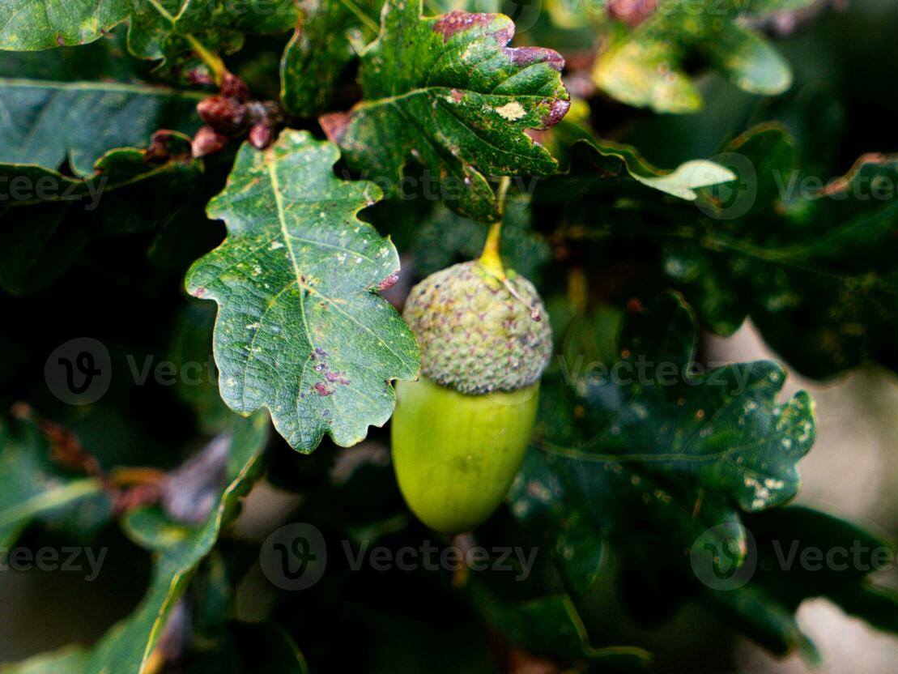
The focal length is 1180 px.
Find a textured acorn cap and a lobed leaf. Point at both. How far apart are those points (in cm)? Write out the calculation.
Textured acorn cap: at (479, 330), depth ≈ 13.3 cm
Lobed leaf: at (304, 296), depth ≈ 12.0 cm
Offset in the image plane ≈ 1.8 cm
Depth offset = 13.3 - 12.0 = 1.3 cm
Distance = √(offset in the image plane² + depth offset²) = √(1.8² + 1.3²) = 2.2 cm
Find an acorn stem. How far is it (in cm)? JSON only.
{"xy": [496, 239], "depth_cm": 14.1}
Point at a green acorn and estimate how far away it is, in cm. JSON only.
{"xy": [470, 391], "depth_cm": 13.4}
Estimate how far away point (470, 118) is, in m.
0.124
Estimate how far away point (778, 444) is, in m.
0.145
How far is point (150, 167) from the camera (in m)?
0.136
